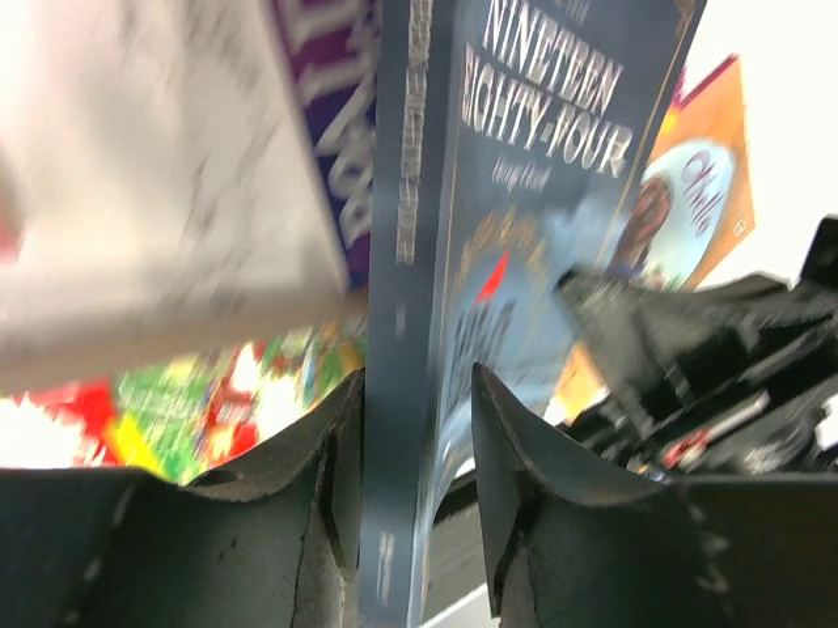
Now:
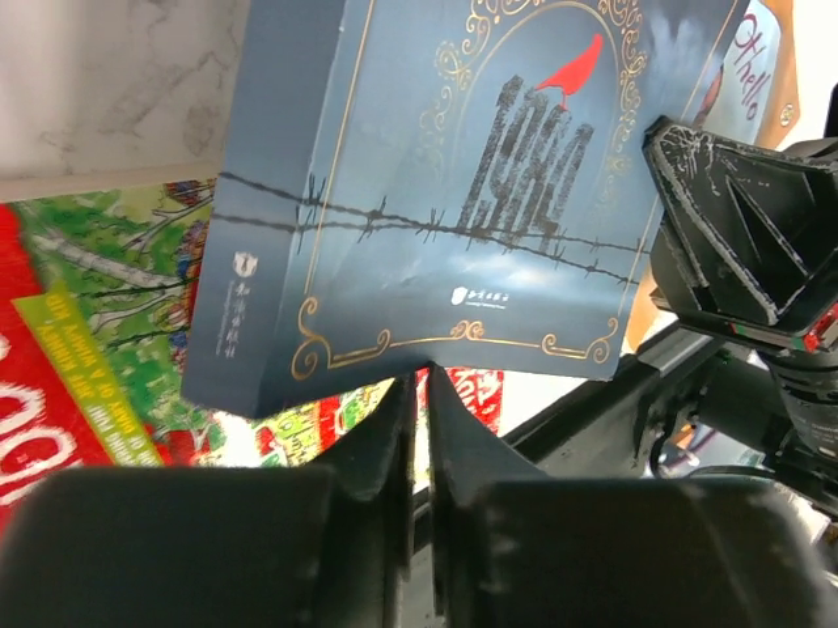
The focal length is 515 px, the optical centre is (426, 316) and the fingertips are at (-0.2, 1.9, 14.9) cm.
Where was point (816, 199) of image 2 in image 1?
[723, 341]
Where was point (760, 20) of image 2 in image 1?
[713, 153]
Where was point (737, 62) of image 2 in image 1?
[687, 191]
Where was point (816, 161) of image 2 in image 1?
[715, 315]
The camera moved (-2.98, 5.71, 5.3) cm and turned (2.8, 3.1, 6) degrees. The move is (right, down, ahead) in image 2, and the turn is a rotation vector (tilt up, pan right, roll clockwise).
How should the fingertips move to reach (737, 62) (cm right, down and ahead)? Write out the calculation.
In image 1: (687, 191)
Lens distortion: small
Corrected for the turn = (687, 191) rotated by (-2.8, -3.1, -6) degrees = (638, 196)
Disparity in y = 196 - 62 = 134 px
Pixels from centre = 196 - 316 = -120 px
Depth = (focal length * move down - pixels from centre * move ahead) / disparity = (515 * 5.71 - (-120) * 5.3) / 134 = (2940.65 - (-636)) / 134 = 3576.65 / 134 = 26.7 cm
Right of the camera ~ 16.4 cm
Down from the camera ~ -13.4 cm
From the fingertips = (right, down, depth) - fingertips = (16.4, -13.4, 26.7) - (-0.2, 1.9, 14.9) = (16.6, -15.3, 11.8) cm
Between the fingers? no
